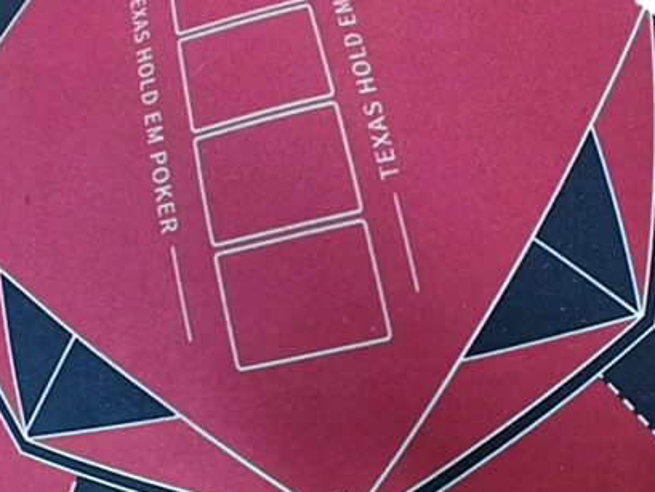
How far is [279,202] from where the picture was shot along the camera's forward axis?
159 millimetres

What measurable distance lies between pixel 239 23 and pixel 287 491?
14.8 centimetres

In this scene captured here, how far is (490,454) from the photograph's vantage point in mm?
144

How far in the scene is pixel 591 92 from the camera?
156 millimetres

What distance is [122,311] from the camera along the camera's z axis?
0.159 metres

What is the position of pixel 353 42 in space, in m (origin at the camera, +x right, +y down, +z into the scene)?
(0.008, -0.064, 0.164)

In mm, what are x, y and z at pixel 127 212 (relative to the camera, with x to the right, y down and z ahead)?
(-62, -11, 163)

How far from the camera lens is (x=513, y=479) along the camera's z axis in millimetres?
143

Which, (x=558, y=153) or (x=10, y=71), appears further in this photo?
(x=10, y=71)

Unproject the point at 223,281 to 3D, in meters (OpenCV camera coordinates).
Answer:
(-0.030, 0.010, 0.158)

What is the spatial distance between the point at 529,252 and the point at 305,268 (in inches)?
2.57

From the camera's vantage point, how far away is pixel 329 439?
14.9cm

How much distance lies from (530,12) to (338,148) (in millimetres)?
80

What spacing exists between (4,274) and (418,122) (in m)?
0.145

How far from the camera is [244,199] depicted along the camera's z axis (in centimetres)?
16.0

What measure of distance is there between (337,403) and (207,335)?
43mm

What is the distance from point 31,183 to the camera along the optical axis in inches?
6.61

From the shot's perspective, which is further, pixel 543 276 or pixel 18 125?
pixel 18 125

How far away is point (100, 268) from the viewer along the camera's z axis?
16.2cm

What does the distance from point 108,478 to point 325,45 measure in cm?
15.4

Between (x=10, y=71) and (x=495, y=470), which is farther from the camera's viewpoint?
(x=10, y=71)
